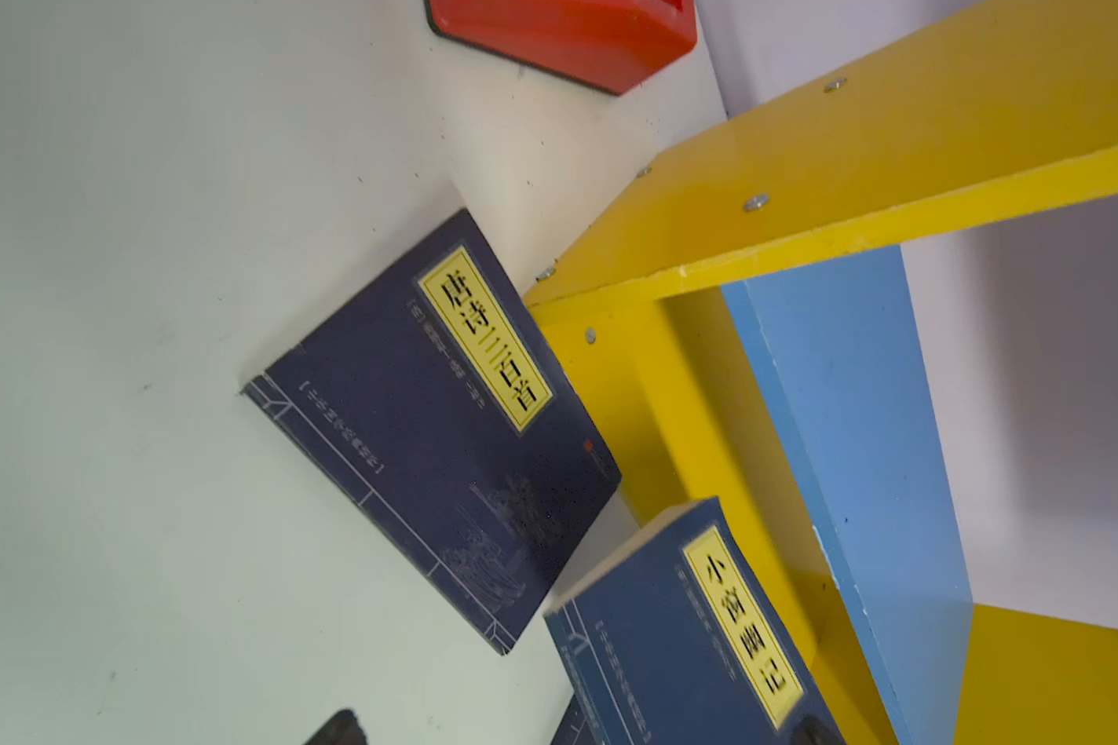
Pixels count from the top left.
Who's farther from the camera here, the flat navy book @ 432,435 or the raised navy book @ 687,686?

Of the flat navy book @ 432,435 and the raised navy book @ 687,686, the more distant from the viewpoint is the flat navy book.

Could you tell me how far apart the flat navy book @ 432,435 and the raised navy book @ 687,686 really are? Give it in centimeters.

The vector from the flat navy book @ 432,435 to the raised navy book @ 687,686 has a length of 16.3 centimeters.

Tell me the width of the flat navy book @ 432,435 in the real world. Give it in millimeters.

The flat navy book @ 432,435 has a width of 136 millimeters.

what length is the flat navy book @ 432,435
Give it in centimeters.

Along its longest axis, the flat navy book @ 432,435 measures 19.2 centimeters.

